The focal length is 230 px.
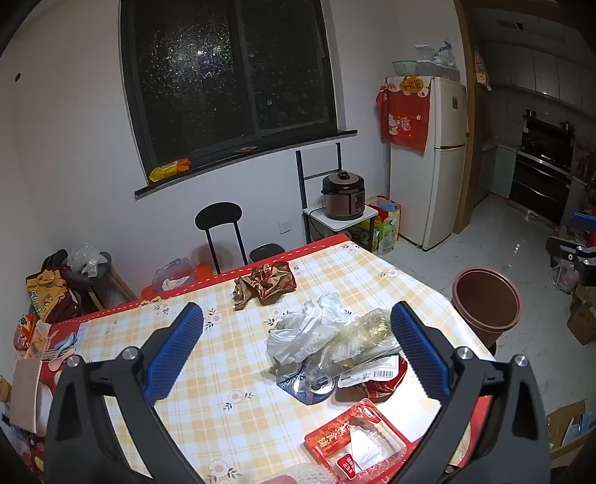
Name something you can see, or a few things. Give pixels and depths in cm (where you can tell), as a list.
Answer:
- white plastic bag (310, 331): 37.2 cm
- white fridge (430, 160): 138.8 cm
- red food tray (358, 441)
- pressure cooker (342, 194): 136.6 cm
- checked tablecloth (229, 407): 36.2 cm
- black chair (219, 215): 112.7 cm

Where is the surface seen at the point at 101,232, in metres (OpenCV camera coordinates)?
(-1.179, -0.053, 1.037)

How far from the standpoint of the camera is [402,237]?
1.97 meters

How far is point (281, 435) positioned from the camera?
1.015 feet

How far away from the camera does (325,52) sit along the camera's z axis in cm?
133.2

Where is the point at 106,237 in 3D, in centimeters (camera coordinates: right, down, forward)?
(-115.3, -2.6, 106.5)

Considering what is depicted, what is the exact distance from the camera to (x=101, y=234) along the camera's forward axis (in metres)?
1.04

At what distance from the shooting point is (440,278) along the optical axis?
1.49 metres

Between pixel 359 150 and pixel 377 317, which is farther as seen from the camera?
pixel 359 150

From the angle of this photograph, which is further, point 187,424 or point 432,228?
point 432,228

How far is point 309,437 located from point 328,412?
0.248 feet

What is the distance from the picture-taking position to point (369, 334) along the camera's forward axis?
0.36 metres

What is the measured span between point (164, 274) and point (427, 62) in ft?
7.32

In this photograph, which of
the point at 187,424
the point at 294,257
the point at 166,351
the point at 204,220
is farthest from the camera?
the point at 204,220

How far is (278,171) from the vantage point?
58.83 inches

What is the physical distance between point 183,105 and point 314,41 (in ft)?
3.51

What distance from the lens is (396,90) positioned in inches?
53.04

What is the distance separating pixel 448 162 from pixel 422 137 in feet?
0.87
